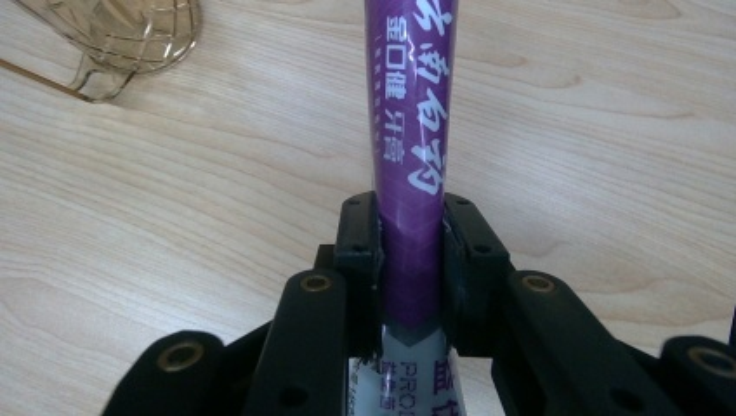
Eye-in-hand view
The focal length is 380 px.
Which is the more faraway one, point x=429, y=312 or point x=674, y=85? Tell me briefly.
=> Point x=674, y=85 is more distant.
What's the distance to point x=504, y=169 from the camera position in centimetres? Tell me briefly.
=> The camera is 21.2cm from point x=504, y=169.
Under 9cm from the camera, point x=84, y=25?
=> No
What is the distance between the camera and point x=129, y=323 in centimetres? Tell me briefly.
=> 19.7cm or so.
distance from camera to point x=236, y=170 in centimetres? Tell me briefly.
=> 21.2cm.
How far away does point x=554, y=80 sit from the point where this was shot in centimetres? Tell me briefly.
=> Somewhere near 22.2cm.
